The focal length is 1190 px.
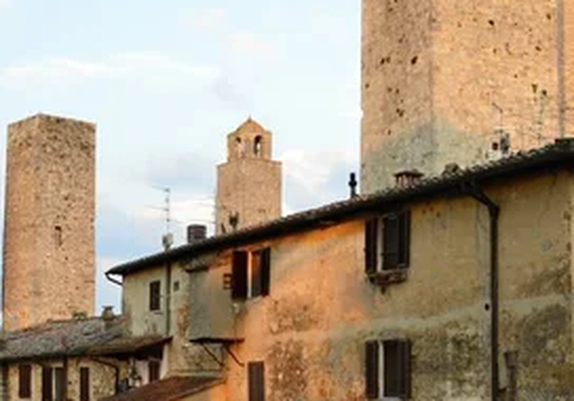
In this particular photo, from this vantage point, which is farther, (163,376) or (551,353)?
(163,376)

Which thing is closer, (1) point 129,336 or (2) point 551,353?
(2) point 551,353

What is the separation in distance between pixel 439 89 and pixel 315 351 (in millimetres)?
12756

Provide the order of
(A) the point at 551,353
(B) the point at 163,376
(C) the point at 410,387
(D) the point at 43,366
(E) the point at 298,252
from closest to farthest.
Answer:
(A) the point at 551,353 < (C) the point at 410,387 < (E) the point at 298,252 < (B) the point at 163,376 < (D) the point at 43,366

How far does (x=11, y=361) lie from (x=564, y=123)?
20.1 m

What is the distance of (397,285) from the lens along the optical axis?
68.3 feet

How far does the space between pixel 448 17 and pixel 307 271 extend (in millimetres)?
13270

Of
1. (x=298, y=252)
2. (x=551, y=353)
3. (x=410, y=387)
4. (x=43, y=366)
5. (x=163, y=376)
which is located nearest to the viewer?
(x=551, y=353)

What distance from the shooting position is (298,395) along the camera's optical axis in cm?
2406

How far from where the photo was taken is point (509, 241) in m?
18.3

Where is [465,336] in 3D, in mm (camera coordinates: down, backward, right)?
(2184, -19051, 2862)

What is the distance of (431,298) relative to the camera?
19968mm

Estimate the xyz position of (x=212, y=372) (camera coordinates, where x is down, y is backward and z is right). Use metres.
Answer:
(3.91, -27.65, -1.69)

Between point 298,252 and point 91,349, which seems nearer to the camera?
point 298,252

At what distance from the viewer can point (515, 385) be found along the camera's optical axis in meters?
17.3

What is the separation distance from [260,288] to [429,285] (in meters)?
6.16

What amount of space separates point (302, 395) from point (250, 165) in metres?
44.7

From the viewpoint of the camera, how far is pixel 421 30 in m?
34.7

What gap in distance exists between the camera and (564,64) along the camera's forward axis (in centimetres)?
4371

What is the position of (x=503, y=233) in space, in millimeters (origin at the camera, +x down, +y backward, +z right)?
(516, -18421, 3377)

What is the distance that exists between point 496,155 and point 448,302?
16.0m

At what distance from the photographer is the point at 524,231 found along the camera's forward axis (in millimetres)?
17958

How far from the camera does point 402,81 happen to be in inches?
1405
